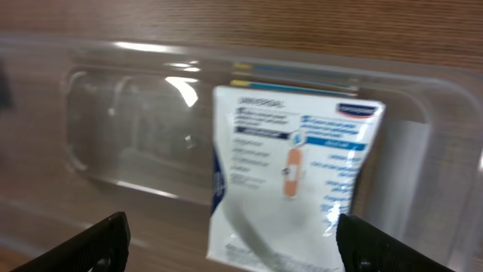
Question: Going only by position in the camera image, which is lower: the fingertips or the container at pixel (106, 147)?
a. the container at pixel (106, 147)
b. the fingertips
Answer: b

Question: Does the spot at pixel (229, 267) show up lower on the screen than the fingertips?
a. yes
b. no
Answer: a

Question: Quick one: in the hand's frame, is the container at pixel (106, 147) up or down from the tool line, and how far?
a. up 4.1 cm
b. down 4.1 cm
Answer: b

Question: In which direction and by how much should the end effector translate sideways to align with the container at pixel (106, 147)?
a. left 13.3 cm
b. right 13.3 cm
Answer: a

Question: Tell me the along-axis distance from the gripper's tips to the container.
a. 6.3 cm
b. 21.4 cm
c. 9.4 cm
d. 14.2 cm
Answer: d

